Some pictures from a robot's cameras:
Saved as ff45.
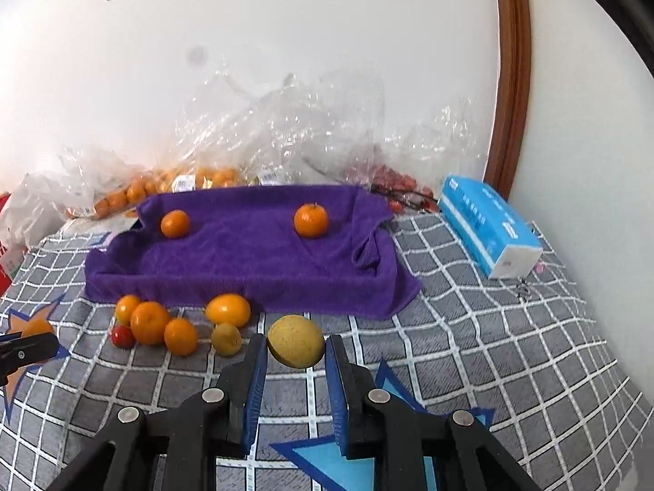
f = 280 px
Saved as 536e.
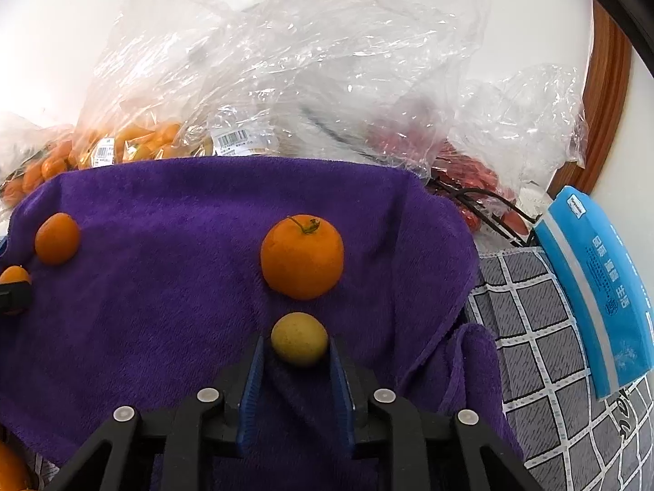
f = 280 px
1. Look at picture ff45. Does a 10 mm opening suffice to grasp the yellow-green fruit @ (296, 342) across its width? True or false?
False.
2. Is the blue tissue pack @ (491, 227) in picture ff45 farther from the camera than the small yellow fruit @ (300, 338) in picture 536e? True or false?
True.
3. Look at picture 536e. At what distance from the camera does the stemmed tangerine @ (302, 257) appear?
About 128 mm.
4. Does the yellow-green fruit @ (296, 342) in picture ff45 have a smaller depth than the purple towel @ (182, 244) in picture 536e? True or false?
True.
